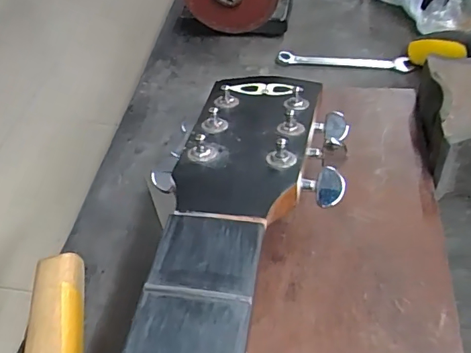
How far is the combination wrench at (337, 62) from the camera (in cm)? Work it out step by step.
Edge pixels: (275, 59), (413, 65)
Real span parallel to the image plane ~ 13.8 cm
Span in pixels = sqrt((413 - 275)**2 + (65 - 59)**2) = 138 px
Focal length ~ 480 px
Distance from the camera = focal length * real span / span in pixels = 480 * 13.8 / 138 = 48.0 cm
